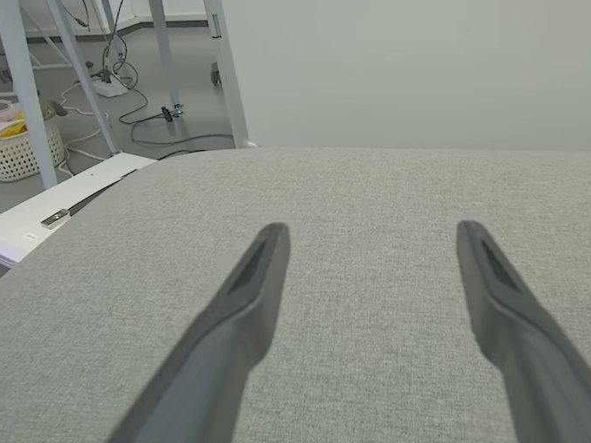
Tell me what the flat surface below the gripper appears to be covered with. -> Woven fabric
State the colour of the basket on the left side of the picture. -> The basket is off-white.
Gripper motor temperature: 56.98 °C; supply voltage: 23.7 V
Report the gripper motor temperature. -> The gripper motor temperature is 56.98 °C.
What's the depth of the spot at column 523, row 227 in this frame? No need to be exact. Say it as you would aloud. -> twenty-nine centimetres
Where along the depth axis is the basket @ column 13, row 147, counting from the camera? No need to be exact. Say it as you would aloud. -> one hundred thirty-eight centimetres
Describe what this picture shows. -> Two blurry grey gripper fingers reach over an empty, fabric-like tabletop, with a pale panel behind it and cables, metal legs and a basket in the background at the left.
